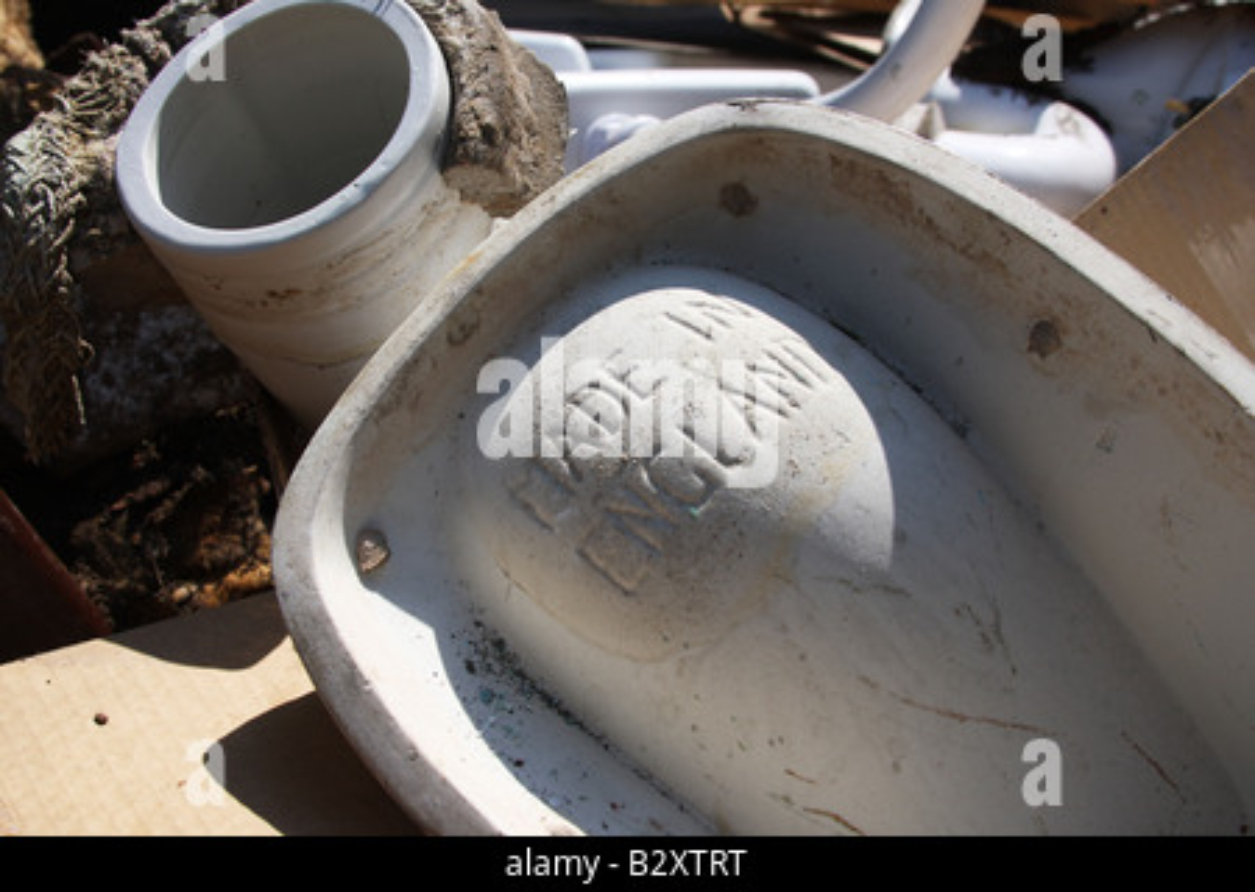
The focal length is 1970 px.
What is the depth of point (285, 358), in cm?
64.3
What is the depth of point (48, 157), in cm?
66.1
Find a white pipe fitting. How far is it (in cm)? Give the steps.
Position in the image: (1024, 143)
Edge pixels: (930, 98), (1114, 182)
Size in pixels = √((1114 − 930)² + (182 − 98)²) = 202 px
Physical size ≈ 8.5 cm
Distance = focal length × physical size ÷ size in pixels = 1970 × 8.5 ÷ 202 = 82.9 cm
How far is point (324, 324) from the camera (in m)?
0.628
